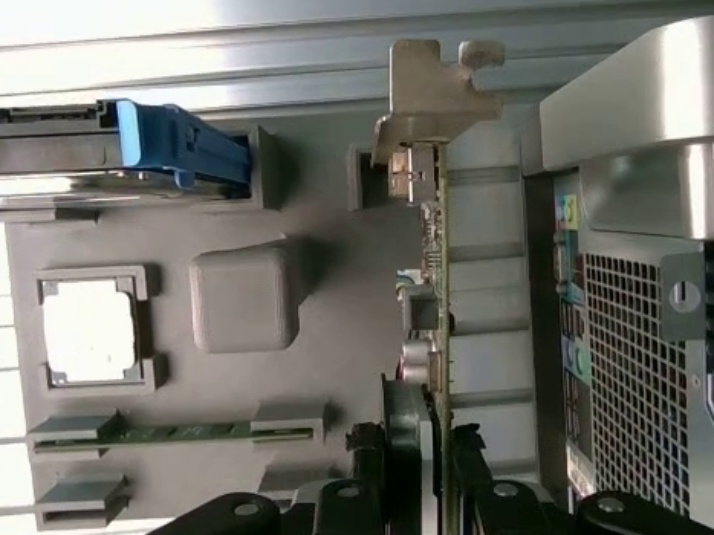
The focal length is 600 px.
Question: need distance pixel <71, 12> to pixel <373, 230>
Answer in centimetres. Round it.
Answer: 19 centimeters

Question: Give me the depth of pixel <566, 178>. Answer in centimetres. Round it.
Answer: 28 centimeters

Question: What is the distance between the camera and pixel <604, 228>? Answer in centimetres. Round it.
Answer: 23 centimeters

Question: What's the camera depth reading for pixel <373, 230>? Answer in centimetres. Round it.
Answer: 31 centimeters

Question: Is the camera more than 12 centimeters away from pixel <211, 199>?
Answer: Yes

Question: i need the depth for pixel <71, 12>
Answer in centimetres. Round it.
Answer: 32 centimeters

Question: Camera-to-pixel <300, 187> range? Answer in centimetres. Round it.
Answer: 31 centimeters

